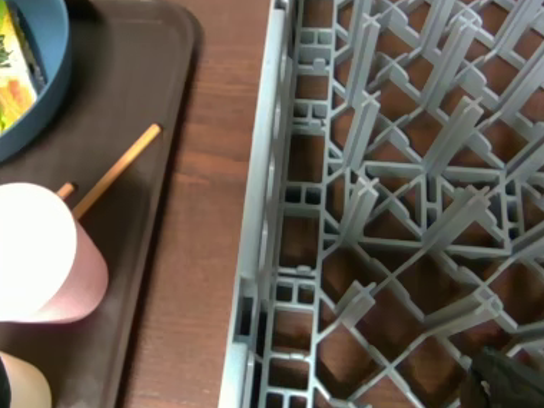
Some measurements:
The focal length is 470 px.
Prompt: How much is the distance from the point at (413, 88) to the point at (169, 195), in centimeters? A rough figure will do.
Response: 19 cm

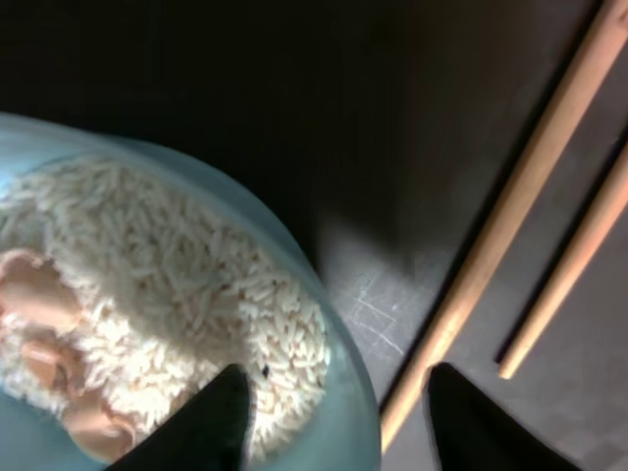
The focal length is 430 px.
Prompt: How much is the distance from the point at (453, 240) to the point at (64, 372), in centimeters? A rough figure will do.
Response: 11 cm

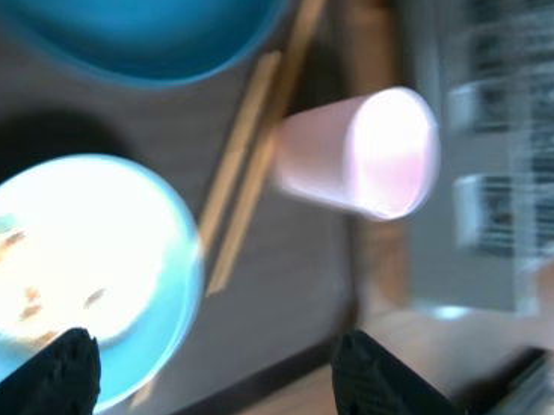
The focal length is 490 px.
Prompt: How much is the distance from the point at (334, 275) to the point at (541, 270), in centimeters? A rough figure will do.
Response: 39 cm

